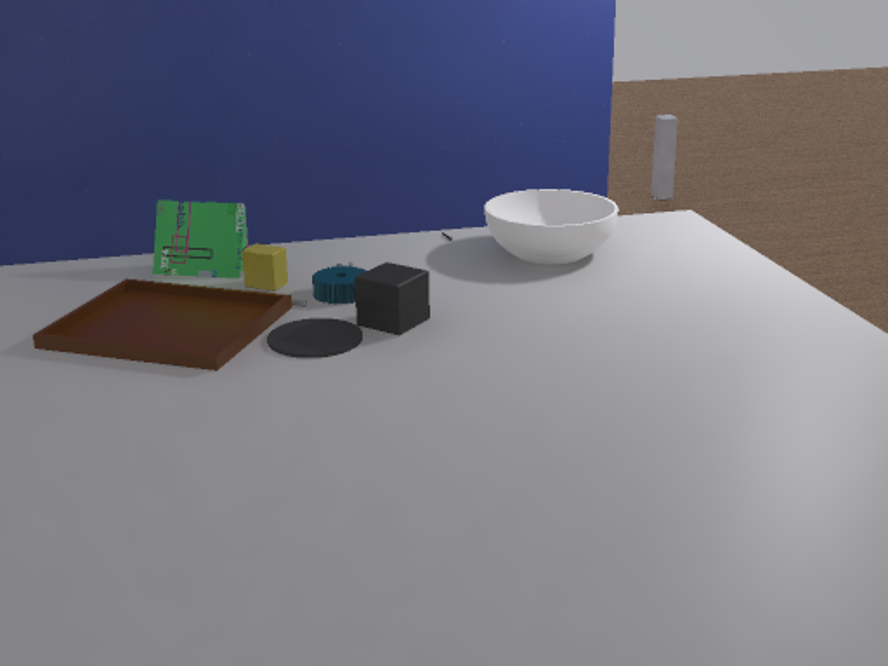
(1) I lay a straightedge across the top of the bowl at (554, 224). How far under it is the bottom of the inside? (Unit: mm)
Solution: roughly 51 millimeters
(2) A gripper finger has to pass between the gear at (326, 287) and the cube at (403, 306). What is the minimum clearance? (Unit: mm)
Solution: roughly 37 millimeters
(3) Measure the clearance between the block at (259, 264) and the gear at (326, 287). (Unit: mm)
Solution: roughly 39 millimeters
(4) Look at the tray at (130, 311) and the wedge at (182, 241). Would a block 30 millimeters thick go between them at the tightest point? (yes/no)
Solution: yes
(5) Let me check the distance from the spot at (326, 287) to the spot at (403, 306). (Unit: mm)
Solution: roughly 118 millimeters
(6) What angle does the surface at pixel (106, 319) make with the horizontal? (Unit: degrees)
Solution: roughly 0°
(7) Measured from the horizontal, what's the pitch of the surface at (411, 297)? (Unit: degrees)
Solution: roughly 90°
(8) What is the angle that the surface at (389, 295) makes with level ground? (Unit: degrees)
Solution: roughly 90°
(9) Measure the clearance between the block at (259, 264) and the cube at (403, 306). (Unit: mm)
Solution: roughly 130 millimeters
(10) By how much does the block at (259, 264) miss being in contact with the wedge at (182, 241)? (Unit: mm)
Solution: roughly 20 millimeters
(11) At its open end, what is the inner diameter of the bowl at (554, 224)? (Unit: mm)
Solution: roughly 142 millimeters
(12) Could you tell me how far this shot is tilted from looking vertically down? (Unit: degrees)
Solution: roughly 68°
